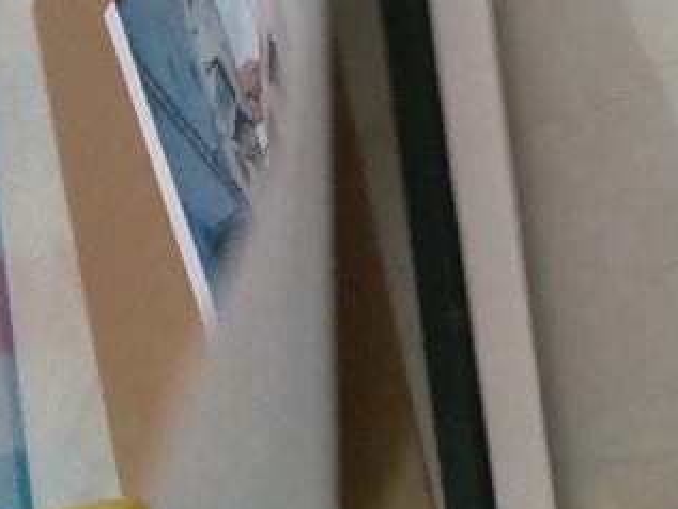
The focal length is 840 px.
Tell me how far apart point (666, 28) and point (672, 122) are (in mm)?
29

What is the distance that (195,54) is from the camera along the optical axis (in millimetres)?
460

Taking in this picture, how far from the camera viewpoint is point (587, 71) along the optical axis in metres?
0.274

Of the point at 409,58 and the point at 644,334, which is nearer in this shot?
the point at 644,334

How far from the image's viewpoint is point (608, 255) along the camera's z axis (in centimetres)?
27.5

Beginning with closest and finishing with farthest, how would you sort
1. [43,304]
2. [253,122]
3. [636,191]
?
1. [636,191]
2. [253,122]
3. [43,304]

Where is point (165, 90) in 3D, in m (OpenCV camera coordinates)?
(-0.097, -0.093, 0.488)

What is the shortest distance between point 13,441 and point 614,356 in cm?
65.5

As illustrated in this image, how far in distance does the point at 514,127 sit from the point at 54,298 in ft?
1.460

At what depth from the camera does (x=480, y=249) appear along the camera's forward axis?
296 mm

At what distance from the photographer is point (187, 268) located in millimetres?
493

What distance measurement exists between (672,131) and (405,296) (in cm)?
13.9

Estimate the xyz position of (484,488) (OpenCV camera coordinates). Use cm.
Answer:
(5.3, 8.5, 30.4)

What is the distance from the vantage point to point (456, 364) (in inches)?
11.96

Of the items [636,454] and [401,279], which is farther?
[401,279]

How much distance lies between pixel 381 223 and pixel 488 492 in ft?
0.395

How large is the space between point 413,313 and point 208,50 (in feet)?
0.631

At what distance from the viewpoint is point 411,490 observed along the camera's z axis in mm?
365

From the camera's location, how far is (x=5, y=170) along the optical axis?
69.6 centimetres

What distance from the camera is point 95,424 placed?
2.015 ft

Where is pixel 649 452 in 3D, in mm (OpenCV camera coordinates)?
(103, 66, 272)

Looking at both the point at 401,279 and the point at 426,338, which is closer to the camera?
the point at 426,338

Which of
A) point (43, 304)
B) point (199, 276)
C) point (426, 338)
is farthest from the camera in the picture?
point (43, 304)
